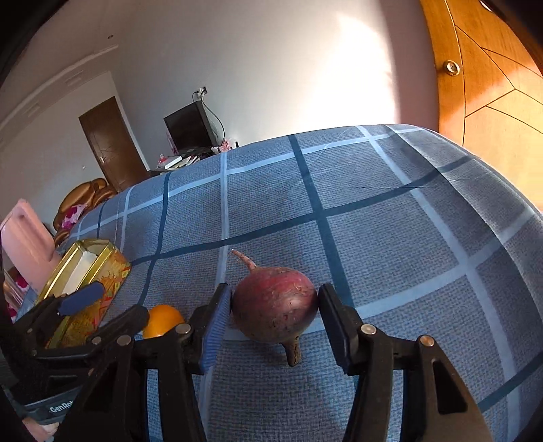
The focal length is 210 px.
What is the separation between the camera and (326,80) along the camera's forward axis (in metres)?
0.843

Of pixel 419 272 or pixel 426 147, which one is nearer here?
pixel 419 272

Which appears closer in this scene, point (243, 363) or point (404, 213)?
point (243, 363)

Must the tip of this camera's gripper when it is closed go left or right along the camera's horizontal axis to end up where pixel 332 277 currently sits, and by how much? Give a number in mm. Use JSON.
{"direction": "right", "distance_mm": 45}

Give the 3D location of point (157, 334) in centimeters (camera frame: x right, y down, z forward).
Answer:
(-8.8, 7.5, 12.6)

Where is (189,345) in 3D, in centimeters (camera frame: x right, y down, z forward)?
(-3.3, 4.4, 6.9)

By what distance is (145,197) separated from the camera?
30.4 centimetres

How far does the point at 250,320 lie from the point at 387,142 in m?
0.263

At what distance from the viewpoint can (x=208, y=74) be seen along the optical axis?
1241mm

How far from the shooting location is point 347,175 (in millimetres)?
220

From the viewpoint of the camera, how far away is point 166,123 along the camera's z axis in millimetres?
1785

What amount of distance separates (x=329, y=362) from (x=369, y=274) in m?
0.074

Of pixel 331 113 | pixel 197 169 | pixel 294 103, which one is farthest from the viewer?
pixel 294 103

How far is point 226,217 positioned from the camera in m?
0.245

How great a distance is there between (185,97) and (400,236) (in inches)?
86.58

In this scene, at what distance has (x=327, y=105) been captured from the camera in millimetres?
954

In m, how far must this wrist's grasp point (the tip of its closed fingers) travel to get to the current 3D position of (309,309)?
0.029

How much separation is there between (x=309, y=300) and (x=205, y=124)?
1.709 meters

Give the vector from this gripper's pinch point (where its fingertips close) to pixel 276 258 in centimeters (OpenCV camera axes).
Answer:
(0.1, -1.4, 6.0)

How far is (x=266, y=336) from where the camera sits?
10.4cm

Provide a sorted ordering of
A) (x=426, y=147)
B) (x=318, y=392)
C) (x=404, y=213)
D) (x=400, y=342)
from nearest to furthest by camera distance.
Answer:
(x=400, y=342) < (x=318, y=392) < (x=404, y=213) < (x=426, y=147)

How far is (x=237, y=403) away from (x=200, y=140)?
191.4cm

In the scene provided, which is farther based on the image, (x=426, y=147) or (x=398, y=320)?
(x=426, y=147)

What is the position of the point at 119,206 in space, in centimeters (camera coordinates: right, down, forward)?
(-29.8, -5.3, 31.9)

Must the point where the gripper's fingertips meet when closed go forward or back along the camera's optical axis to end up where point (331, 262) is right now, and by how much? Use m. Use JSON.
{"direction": "forward", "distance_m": 0.039}

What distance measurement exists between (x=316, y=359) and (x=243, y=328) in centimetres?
5.3

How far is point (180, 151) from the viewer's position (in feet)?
6.642
